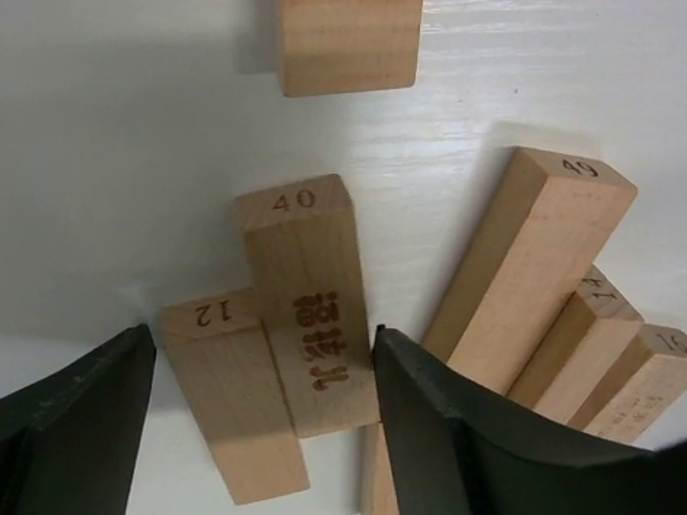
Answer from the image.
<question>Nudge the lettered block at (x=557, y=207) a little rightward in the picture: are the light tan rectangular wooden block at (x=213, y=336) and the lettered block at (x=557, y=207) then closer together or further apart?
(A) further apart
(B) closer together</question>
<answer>(A) further apart</answer>
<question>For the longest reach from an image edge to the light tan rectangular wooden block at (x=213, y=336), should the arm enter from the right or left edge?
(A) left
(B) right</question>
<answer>(B) right</answer>
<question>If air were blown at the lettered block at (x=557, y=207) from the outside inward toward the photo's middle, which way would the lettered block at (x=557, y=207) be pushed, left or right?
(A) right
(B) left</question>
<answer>(B) left</answer>
